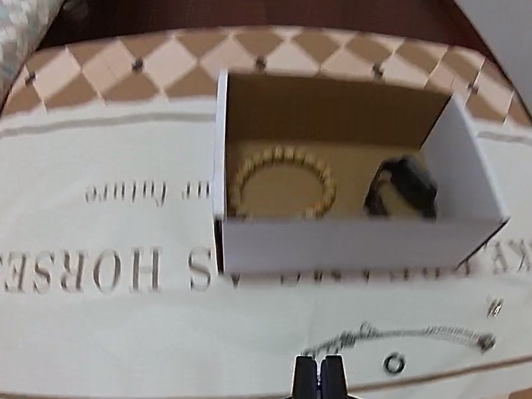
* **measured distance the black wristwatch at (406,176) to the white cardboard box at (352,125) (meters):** 0.061
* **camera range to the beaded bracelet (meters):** 0.307
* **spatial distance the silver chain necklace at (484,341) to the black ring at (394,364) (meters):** 0.076
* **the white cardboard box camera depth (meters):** 0.310
